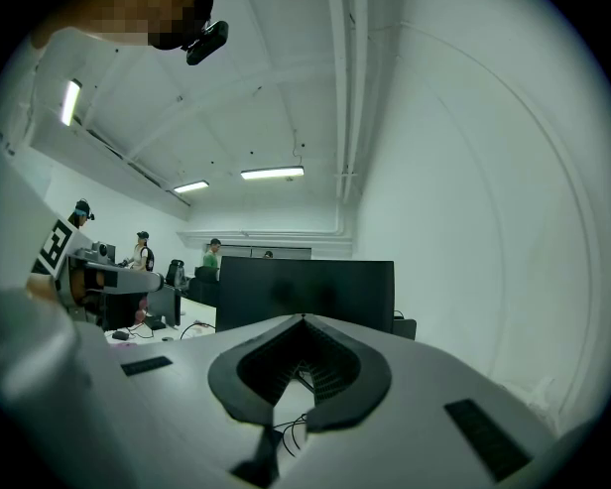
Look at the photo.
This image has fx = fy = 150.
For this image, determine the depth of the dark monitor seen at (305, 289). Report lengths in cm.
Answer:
45.6 centimeters
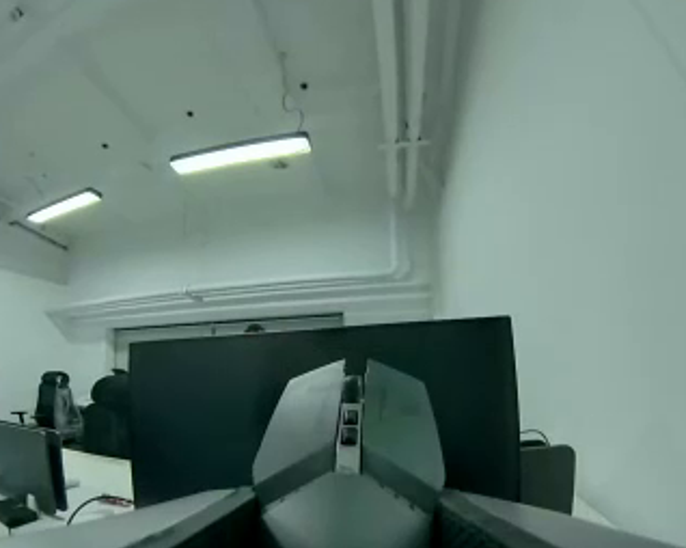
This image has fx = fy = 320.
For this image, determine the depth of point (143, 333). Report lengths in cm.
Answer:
427.3 centimeters
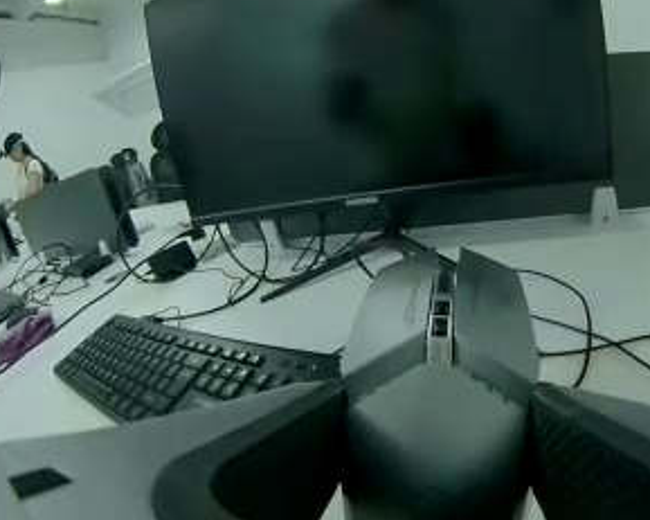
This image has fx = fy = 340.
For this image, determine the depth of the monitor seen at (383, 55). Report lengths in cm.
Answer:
34.1 centimeters
